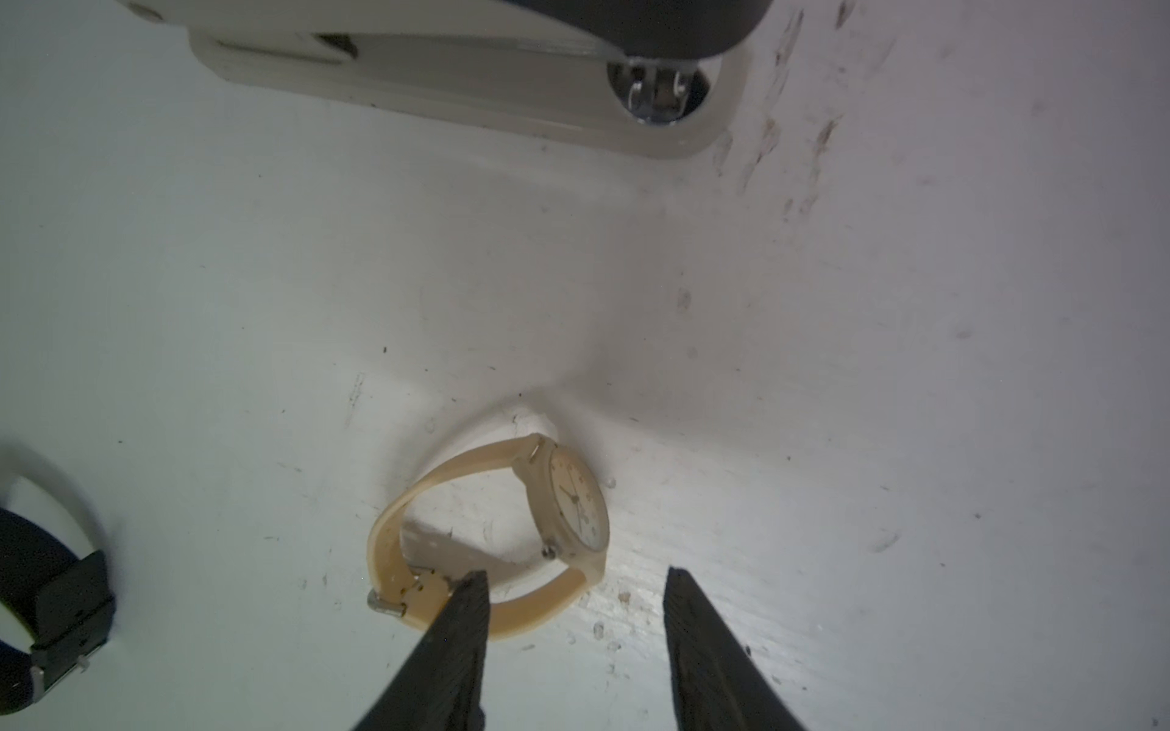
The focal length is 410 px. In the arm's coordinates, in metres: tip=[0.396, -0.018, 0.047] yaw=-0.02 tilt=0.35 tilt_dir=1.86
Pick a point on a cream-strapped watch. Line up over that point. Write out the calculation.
Cream-strapped watch: pixel (567, 504)
Where the gripper would land: (582, 568)
Gap right in the image ≈ -0.005 m
Gap up in the image ≈ 0.013 m
Image right, in the arm's axes = (cos(yaw), sin(yaw)) = (cos(-0.02), sin(-0.02)) = (1.000, -0.020)
Image up, in the arm's axes = (-sin(yaw), cos(yaw)) = (0.020, 1.000)
Move = gap right × image right + gap up × image up = -0.005 × (1.000, -0.020) + 0.013 × (0.020, 1.000) = (-0.005, 0.013) m
New position = tip + move = (0.396, -0.018) + (-0.005, 0.013) = (0.391, -0.005) m
Distance to move = √((-0.005)² + 0.013²) = 0.014 m
Lined up already (within 0.02 m)? 0.014 < 0.02, so yes
